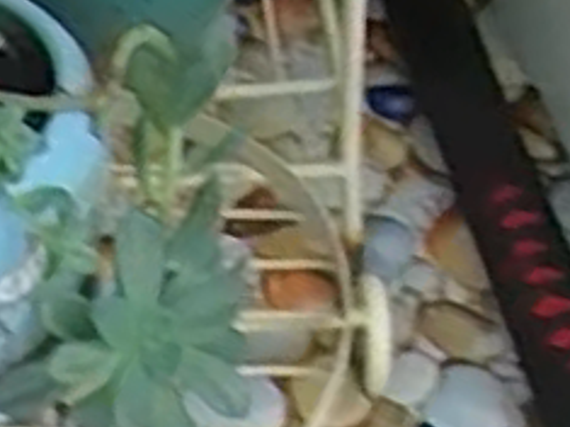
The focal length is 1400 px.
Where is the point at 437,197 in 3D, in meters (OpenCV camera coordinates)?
(0.068, -0.007, 0.638)

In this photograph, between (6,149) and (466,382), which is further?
(466,382)

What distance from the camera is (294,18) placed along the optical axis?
2.361ft

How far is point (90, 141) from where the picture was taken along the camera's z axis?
44.4 cm

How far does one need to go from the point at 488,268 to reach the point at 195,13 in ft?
0.54

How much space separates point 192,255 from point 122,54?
71mm

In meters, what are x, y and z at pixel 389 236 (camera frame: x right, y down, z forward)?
(0.046, 0.010, 0.633)

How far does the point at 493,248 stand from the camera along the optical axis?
60.3 cm

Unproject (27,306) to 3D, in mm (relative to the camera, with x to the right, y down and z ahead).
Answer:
(-81, 29, 436)

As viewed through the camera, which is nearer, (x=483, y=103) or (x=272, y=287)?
(x=272, y=287)

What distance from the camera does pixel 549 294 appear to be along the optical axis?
0.57m

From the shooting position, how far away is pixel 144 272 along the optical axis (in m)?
0.45

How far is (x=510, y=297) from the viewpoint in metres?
0.59

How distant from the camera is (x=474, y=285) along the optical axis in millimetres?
612

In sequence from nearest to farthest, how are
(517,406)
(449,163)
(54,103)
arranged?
(54,103)
(517,406)
(449,163)

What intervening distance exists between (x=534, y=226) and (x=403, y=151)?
97 mm

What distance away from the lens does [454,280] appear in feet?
2.02

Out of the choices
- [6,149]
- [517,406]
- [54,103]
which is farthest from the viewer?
[517,406]

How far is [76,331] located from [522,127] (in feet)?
0.99

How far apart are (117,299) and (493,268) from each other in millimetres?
214

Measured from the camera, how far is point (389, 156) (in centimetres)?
66.9

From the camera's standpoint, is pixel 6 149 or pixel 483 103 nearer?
pixel 6 149

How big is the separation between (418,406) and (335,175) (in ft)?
0.34
